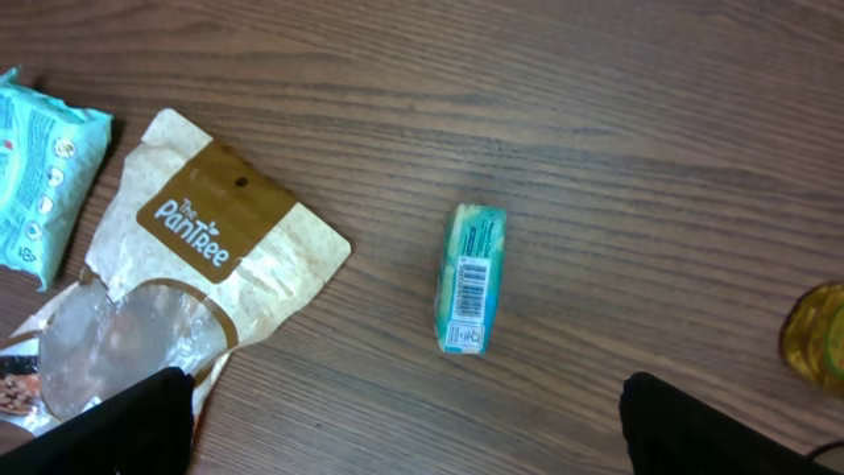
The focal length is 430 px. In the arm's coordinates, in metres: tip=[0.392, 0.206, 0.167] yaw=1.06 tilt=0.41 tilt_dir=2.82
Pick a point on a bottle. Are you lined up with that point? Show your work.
Bottle: at (813, 329)
Where the gripper would land: (438, 297)
Offset right in the image ~ 0.203 m
Offset up in the image ~ -0.018 m
Image right, in the arm's axes = (cos(yaw), sin(yaw)) = (cos(1.06), sin(1.06)) = (0.489, 0.872)
Image up, in the arm's axes = (-sin(yaw), cos(yaw)) = (-0.872, 0.489)
Move = offset right * image right + offset up * image up = 0.203 * (0.489, 0.872) + (-0.018) * (-0.872, 0.489) = (0.115, 0.168) m
New position = tip + move = (0.392, 0.206) + (0.115, 0.168) = (0.507, 0.374) m
Distance to move = sqrt(0.115**2 + 0.168**2) = 0.204 m
Lined up (within 0.02 m)? 0.204 >= 0.02, so no
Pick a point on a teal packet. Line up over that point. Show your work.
Teal packet: at (472, 242)
Where the gripper would land: (438, 297)
Offset right in the image ~ 0.017 m
Offset up in the image ~ 0.028 m
Image right, in the arm's axes = (cos(yaw), sin(yaw)) = (cos(1.06), sin(1.06)) = (0.489, 0.872)
Image up, in the arm's axes = (-sin(yaw), cos(yaw)) = (-0.872, 0.489)
Move = offset right * image right + offset up * image up = 0.017 * (0.489, 0.872) + 0.028 * (-0.872, 0.489) = (-0.016, 0.029) m
New position = tip + move = (0.392, 0.206) + (-0.016, 0.029) = (0.376, 0.235) m
Distance to move = sqrt((-0.016)**2 + 0.029**2) = 0.033 m
Already lined up (within 0.02 m)? 0.033 >= 0.02, so no
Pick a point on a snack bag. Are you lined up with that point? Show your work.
Snack bag: at (212, 257)
Where the gripper would land: (438, 297)
Offset right in the image ~ -0.128 m
Offset up in the image ~ 0.016 m
Image right, in the arm's axes = (cos(yaw), sin(yaw)) = (cos(1.06), sin(1.06)) = (0.489, 0.872)
Image up, in the arm's axes = (-sin(yaw), cos(yaw)) = (-0.872, 0.489)
Move = offset right * image right + offset up * image up = -0.128 * (0.489, 0.872) + 0.016 * (-0.872, 0.489) = (-0.077, -0.104) m
New position = tip + move = (0.392, 0.206) + (-0.077, -0.104) = (0.315, 0.102) m
Distance to move = sqrt((-0.077)**2 + (-0.104)**2) = 0.129 m
Lined up (within 0.02 m)? 0.129 >= 0.02, so no
